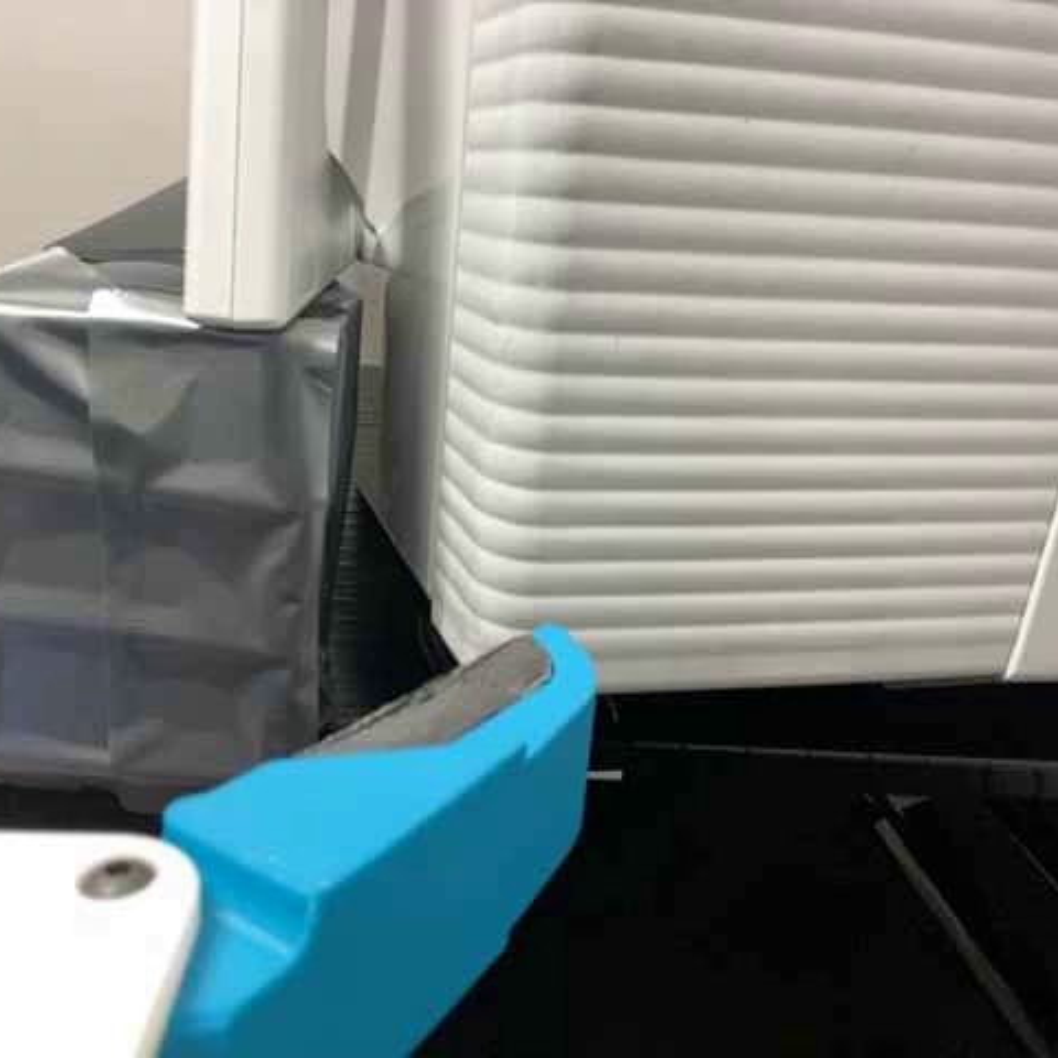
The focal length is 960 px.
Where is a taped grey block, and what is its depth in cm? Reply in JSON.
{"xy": [131, 552], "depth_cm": 21.0}
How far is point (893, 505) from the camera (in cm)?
19.6
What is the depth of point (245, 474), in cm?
20.3
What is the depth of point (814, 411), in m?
0.187
